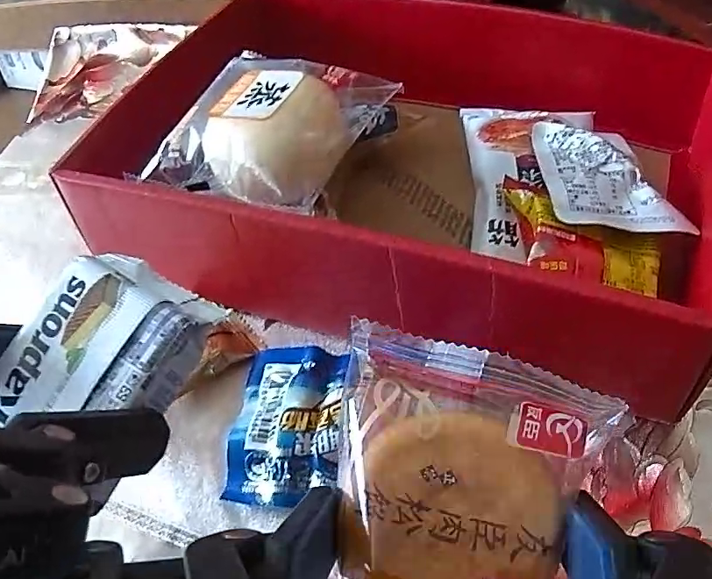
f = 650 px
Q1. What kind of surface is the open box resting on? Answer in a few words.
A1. A pale, flower-patterned covering

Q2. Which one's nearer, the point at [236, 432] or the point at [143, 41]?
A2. The point at [236, 432].

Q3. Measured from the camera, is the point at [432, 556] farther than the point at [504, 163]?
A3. No.

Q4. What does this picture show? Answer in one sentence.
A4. A black gripper is at a flat, round cake in a clear wrapper, with other packaged snacks lying nearby and inside an open red box.

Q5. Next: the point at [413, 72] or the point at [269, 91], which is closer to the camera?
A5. The point at [269, 91].

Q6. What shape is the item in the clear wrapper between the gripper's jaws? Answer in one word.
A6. Round

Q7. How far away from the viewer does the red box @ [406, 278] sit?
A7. 0.226 m.

